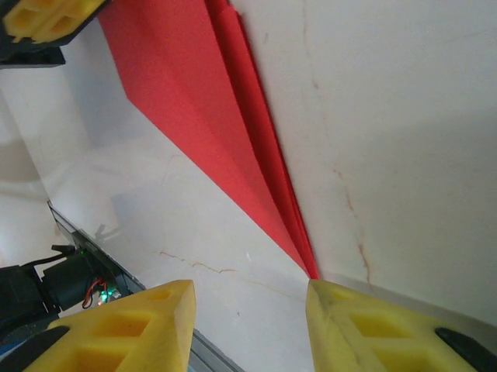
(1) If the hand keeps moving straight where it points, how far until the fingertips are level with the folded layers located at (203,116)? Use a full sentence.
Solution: The gripper's remaining advance to be level with the folded layers located at (203,116) is 0.052 meters.
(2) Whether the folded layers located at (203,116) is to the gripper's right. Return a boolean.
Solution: false
